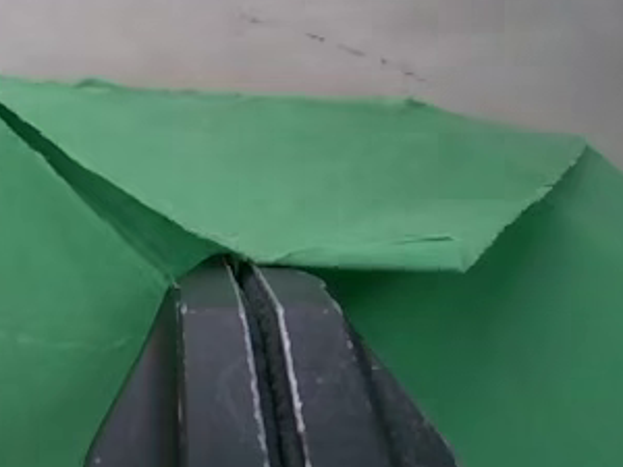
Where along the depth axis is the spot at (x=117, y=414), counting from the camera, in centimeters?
Approximately 6.5cm.

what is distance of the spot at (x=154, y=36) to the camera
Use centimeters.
Its depth is about 14.3cm.

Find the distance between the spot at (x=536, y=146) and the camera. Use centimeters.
Its depth is about 14.3cm.

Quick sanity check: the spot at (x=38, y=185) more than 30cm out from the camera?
No.

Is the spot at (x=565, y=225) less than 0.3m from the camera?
Yes.

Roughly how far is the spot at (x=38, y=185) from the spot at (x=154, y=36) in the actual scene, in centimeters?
Straight line: 5.1cm.

